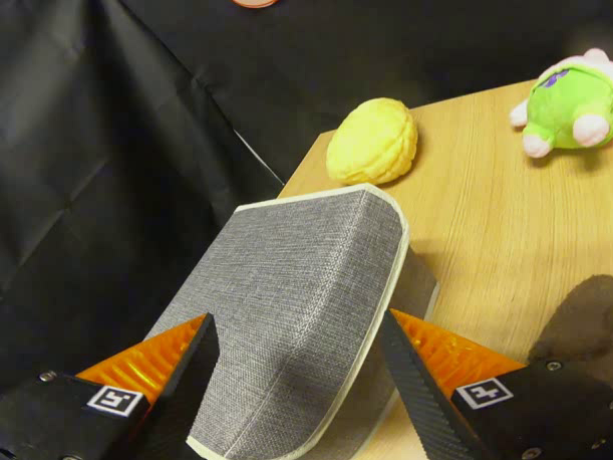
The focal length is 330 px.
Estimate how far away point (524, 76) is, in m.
0.51
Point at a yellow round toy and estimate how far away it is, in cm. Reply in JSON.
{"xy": [371, 141], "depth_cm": 48.8}
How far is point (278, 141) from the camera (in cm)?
101.0
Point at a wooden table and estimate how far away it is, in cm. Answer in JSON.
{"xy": [510, 229], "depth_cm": 31.7}
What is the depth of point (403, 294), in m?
0.27
